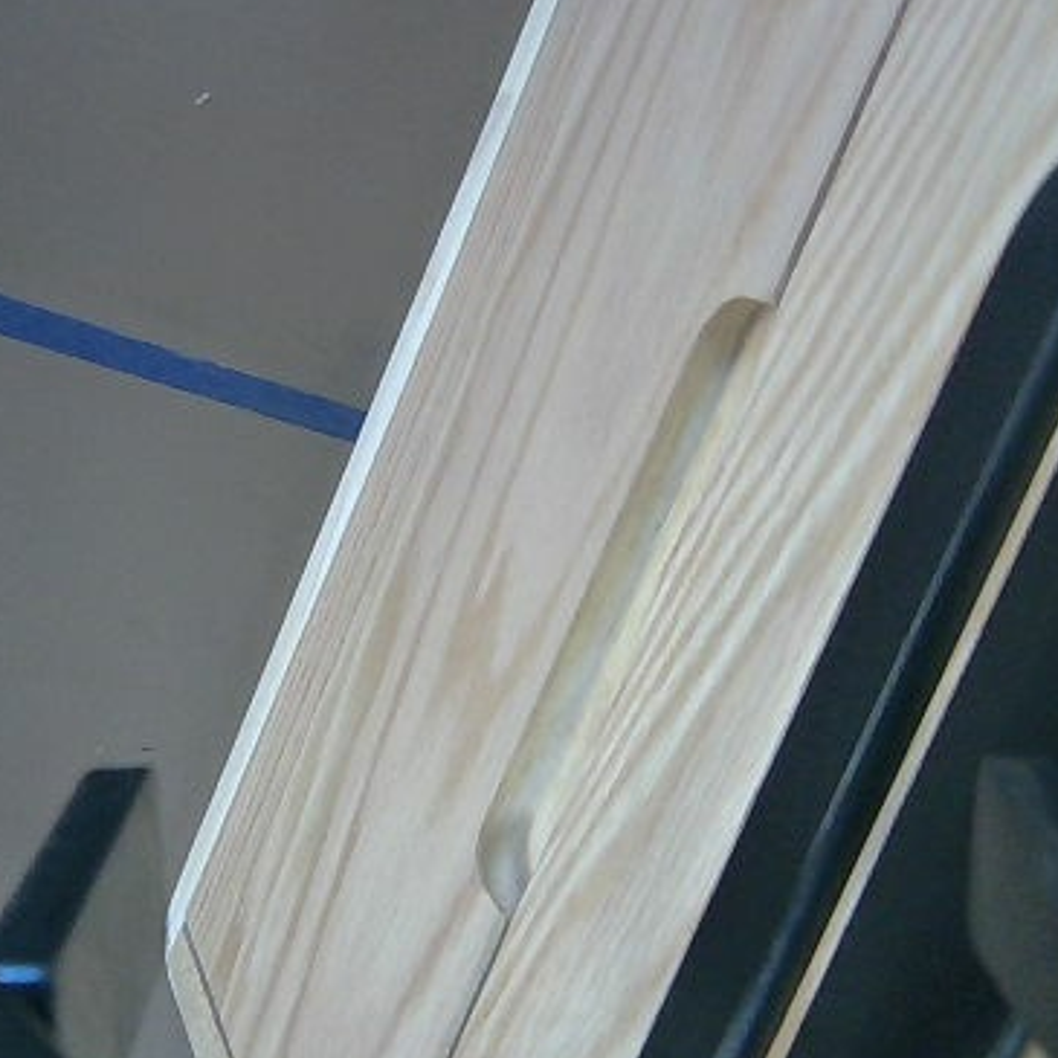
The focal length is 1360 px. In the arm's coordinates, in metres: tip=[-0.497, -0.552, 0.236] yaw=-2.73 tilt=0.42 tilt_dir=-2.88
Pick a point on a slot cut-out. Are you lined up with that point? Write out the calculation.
Slot cut-out: pixel (618, 627)
Spot straight below the gripper: (177, 413)
Gap right in the image ≈ 0.050 m
Gap up in the image ≈ -0.014 m
Image right, in the arm's axes = (cos(yaw), sin(yaw)) = (cos(-2.73), sin(-2.73)) = (-0.916, -0.400)
Image up, in the arm's axes = (-sin(yaw), cos(yaw)) = (0.400, -0.916)
Move = gap right × image right + gap up × image up = 0.050 × (-0.916, -0.400) + (-0.014) × (0.400, -0.916) = (-0.051, -0.007) m
Target = tip + move = (-0.497, -0.552) + (-0.051, -0.007) = (-0.548, -0.559) m
Distance to move = √((-0.051)² + (-0.007)²) = 0.051 m
Lined up (within 0.02 m)? 0.051 ≥ 0.02, so no
